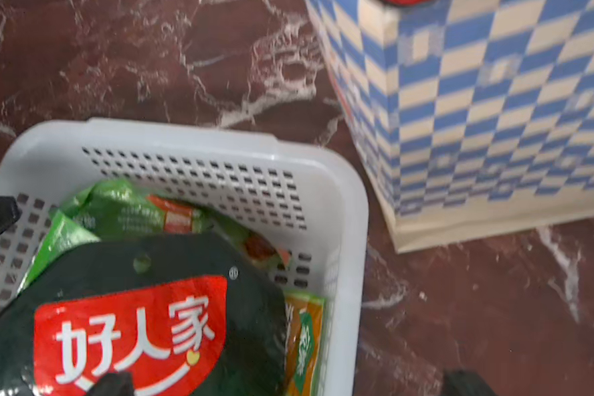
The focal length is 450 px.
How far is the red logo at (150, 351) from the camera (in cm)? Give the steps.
Real size ~ 9.3 cm
Edge pixels: (35, 372), (225, 338)
Size in the image = sqrt((225 - 35)**2 + (372 - 338)**2) = 193 px
Distance = focal length * real size / size in the image = 450 * 9.3 / 193 = 21.7 cm
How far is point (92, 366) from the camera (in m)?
0.217
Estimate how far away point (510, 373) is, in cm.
30.4
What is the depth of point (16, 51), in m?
0.518
